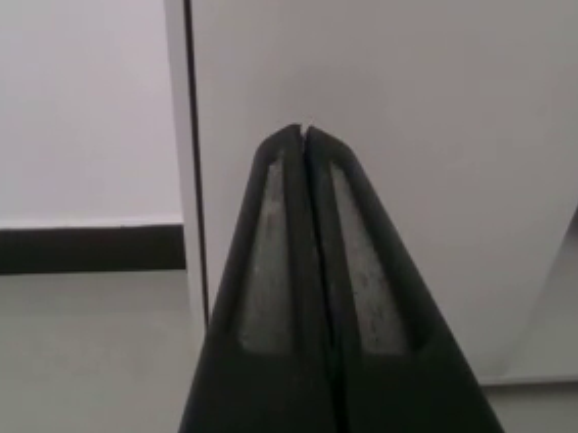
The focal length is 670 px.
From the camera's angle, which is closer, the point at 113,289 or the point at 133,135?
the point at 133,135

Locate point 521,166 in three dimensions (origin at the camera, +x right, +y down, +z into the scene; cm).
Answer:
(15.6, -3.5, 45.9)

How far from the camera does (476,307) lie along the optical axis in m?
0.562

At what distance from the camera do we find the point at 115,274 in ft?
3.001

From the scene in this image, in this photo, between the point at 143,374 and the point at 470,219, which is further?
the point at 143,374

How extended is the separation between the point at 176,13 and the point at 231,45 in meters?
0.038

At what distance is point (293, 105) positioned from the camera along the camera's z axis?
1.316 ft

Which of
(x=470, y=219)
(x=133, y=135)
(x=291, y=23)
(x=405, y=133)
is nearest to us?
(x=291, y=23)

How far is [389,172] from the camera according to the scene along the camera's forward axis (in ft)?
1.472

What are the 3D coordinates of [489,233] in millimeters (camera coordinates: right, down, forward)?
(146, 12, 502)

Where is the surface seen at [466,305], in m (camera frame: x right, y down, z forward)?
(0.143, 0.072, 0.558)

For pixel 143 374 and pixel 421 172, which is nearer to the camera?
pixel 421 172

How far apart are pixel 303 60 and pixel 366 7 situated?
0.046 m

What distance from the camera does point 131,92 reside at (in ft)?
2.425

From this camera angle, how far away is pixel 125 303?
0.883 meters

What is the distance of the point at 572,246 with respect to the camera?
0.770 m

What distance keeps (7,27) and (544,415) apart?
732 mm

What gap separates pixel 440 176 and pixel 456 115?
50 millimetres

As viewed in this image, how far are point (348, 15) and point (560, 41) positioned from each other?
0.130m

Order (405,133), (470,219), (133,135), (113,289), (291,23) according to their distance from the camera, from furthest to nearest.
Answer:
(113,289)
(133,135)
(470,219)
(405,133)
(291,23)

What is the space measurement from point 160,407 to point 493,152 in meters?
0.517

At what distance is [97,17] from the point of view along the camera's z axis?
2.208 feet

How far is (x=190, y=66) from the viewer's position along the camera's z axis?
372mm
